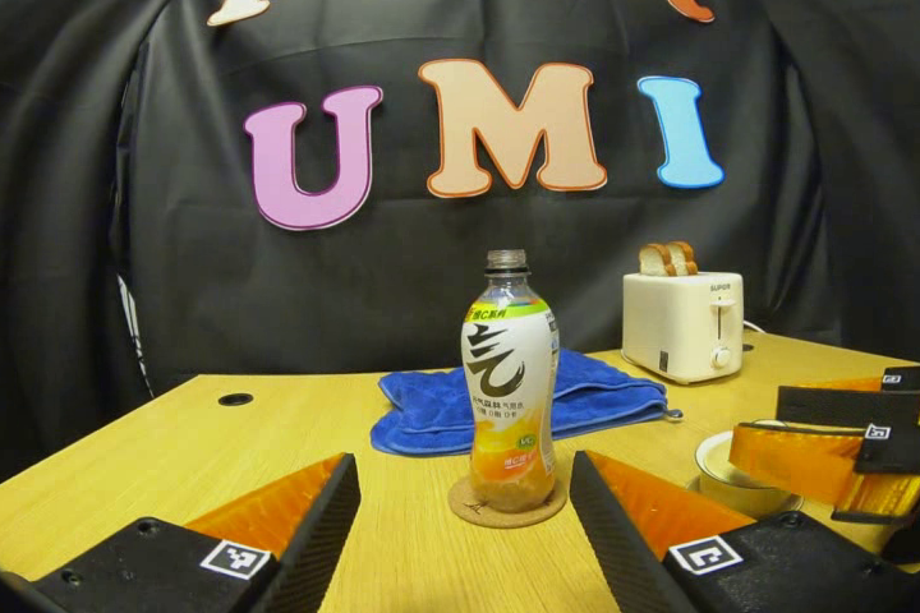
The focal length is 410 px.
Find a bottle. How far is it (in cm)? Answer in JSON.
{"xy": [511, 335], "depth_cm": 23.0}
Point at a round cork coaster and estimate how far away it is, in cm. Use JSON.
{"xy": [478, 514], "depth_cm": 24.9}
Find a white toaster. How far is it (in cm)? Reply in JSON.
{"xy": [682, 309], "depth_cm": 49.9}
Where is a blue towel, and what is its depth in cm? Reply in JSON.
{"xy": [602, 399], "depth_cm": 41.8}
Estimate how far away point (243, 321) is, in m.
0.704
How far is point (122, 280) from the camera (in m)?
0.626
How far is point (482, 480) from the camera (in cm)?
25.1
